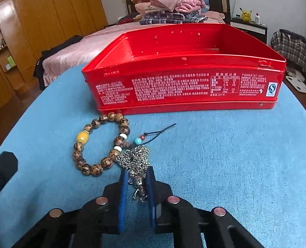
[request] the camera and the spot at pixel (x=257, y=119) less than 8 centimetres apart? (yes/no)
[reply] No
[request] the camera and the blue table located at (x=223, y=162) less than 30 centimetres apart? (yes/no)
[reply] Yes
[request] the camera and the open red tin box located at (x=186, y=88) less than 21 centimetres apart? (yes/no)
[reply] Yes
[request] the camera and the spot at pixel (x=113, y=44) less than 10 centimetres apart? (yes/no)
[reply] No
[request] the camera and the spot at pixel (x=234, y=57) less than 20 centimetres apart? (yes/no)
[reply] Yes
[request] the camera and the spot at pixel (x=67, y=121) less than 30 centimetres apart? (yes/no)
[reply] Yes
